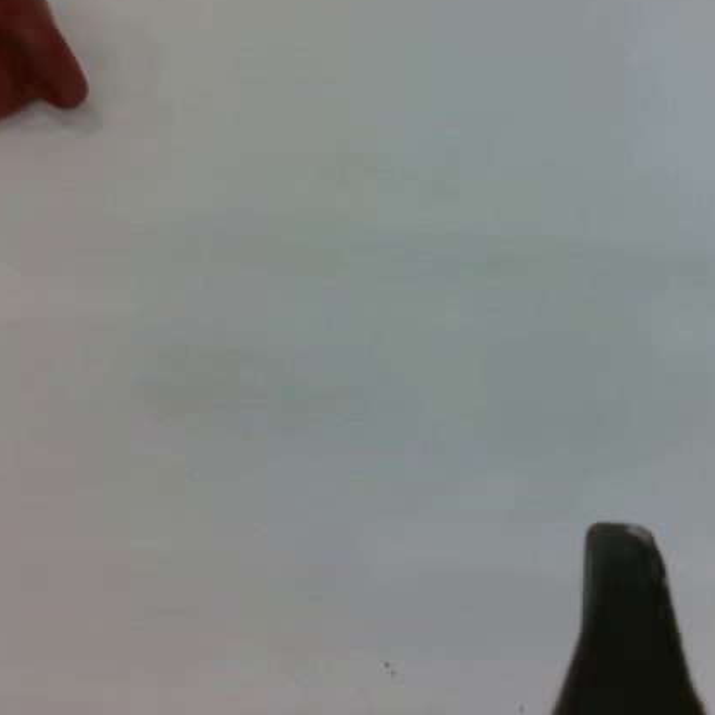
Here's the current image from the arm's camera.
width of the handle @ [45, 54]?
2.3 cm
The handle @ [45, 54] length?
5.6 cm
